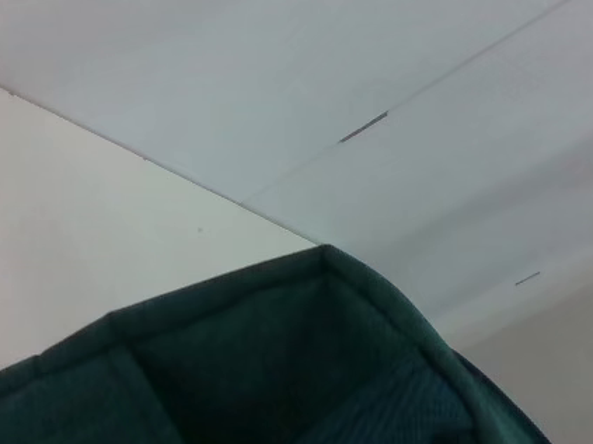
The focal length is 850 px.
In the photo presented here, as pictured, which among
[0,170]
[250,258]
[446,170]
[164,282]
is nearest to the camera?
[0,170]

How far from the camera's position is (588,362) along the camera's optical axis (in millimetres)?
1584

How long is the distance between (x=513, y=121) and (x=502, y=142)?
0.04 metres

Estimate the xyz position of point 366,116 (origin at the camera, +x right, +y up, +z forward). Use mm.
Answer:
(53, 80, 658)

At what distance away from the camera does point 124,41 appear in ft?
1.58

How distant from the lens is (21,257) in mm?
419

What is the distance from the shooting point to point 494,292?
1328 mm

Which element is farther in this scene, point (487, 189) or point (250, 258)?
point (487, 189)

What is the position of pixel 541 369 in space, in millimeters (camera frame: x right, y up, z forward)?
(457, -276, 1606)

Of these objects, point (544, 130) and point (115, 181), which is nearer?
point (115, 181)

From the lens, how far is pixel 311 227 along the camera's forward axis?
0.82m

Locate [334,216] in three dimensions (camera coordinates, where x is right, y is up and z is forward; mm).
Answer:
(36, 5, 812)

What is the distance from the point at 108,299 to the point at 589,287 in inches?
50.78

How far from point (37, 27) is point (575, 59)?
43.7cm

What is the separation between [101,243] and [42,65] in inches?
4.12

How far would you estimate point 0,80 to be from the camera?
18.71 inches

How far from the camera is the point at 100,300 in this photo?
462 millimetres

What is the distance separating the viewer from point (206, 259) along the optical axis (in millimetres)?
617

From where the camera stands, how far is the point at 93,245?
0.49 meters

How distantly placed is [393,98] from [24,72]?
282 mm

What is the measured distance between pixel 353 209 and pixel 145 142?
0.921 feet

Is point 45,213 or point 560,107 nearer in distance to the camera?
point 45,213

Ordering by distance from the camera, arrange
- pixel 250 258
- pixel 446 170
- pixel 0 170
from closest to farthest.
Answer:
pixel 0 170 < pixel 250 258 < pixel 446 170
